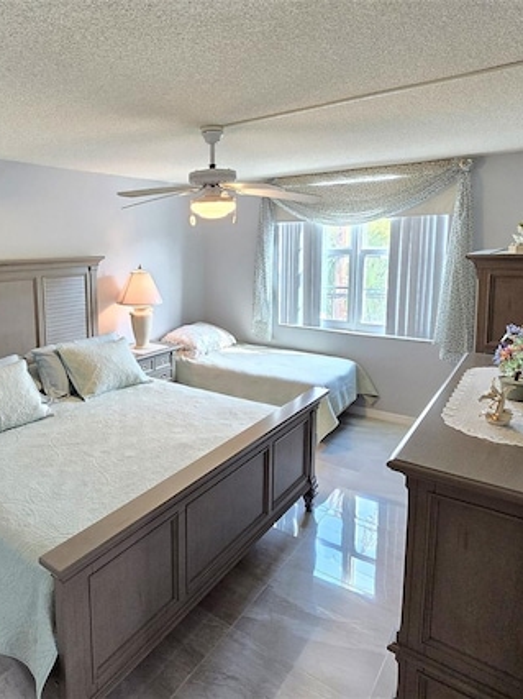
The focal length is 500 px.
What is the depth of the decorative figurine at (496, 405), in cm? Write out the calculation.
Edges: (494, 377), (503, 426)
True size ≈ 17.0 cm
Size in pixels = √((503 - 494)² + (426 - 377)²) = 50 px
Distance = focal length × true size / size in pixels = 500 × 17.0 / 50 = 170.0 cm
